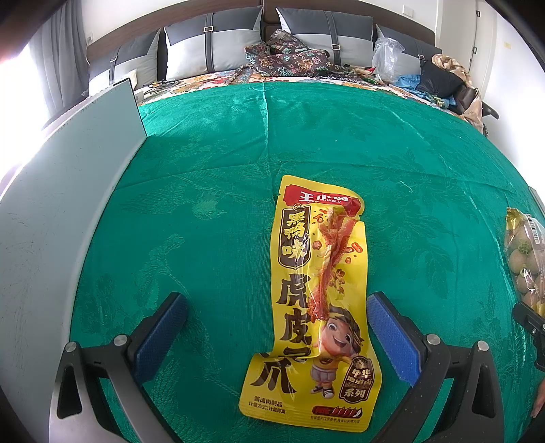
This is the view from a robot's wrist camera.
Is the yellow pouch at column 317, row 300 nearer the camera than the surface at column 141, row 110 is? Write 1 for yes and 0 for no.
1
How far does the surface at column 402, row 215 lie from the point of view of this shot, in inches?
5.7 inches
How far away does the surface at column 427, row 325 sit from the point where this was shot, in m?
0.095 meters
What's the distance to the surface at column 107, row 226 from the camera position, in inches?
5.6 inches
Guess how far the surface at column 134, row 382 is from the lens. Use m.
0.041 meters
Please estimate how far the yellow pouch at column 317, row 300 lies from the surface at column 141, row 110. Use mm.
503 millimeters
